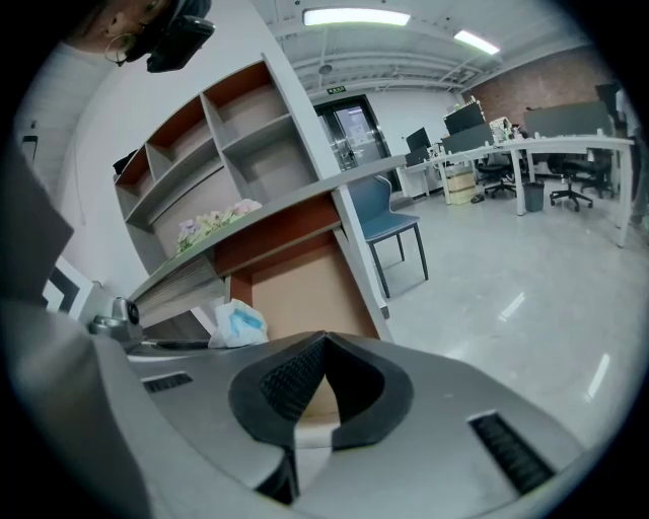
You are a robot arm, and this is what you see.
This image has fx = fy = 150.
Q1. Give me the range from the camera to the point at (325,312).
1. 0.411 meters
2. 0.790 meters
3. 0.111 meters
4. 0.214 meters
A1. 4. 0.214 meters

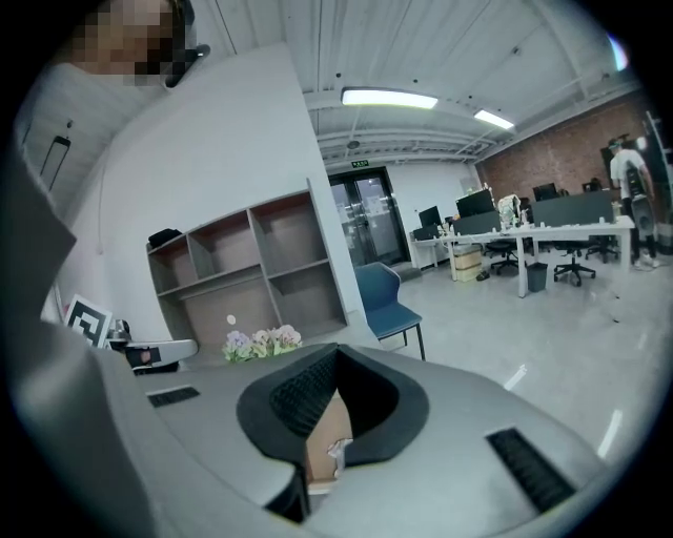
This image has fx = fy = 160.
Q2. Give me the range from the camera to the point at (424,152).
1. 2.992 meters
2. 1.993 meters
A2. 1. 2.992 meters

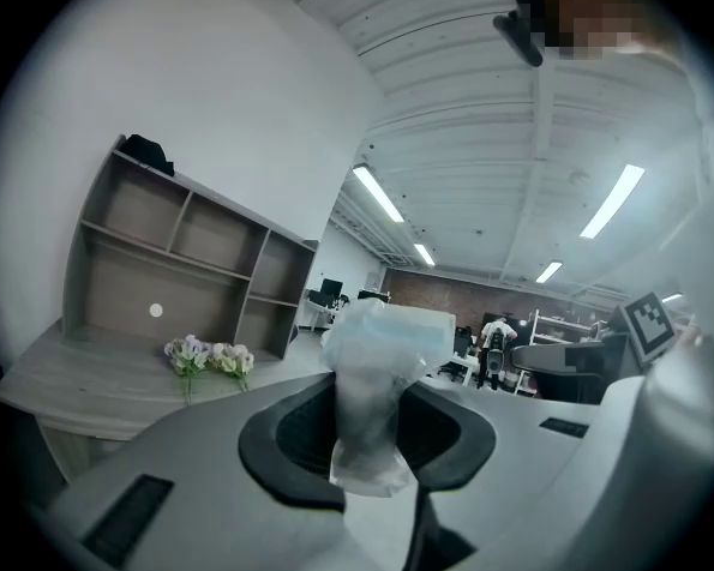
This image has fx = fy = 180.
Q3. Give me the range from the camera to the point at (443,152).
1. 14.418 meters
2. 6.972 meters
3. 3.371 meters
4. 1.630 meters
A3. 4. 1.630 meters

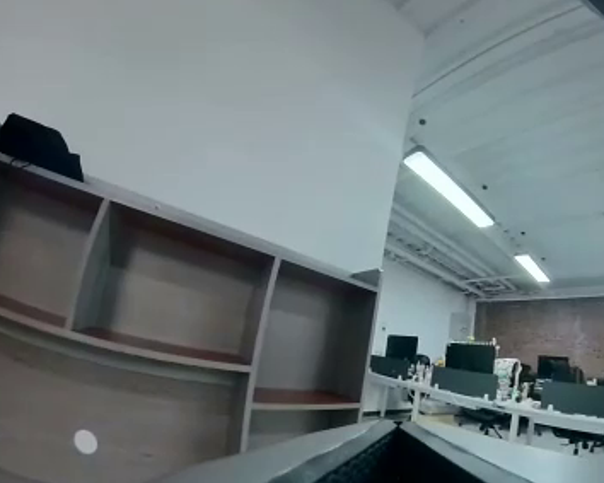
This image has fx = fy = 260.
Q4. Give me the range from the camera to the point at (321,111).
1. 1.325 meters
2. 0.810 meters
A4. 2. 0.810 meters

